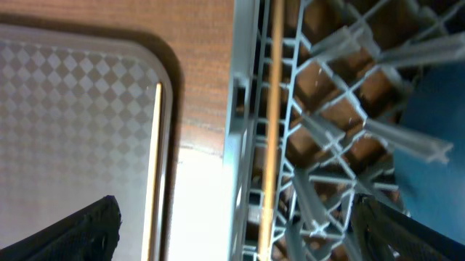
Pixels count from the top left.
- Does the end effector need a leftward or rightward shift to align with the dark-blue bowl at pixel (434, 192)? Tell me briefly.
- Right, judging by the image.
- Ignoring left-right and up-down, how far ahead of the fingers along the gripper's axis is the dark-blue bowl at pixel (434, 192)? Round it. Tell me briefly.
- Roughly 4cm.
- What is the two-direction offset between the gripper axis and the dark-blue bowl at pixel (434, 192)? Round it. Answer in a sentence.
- Shift 12cm right and 2cm down.
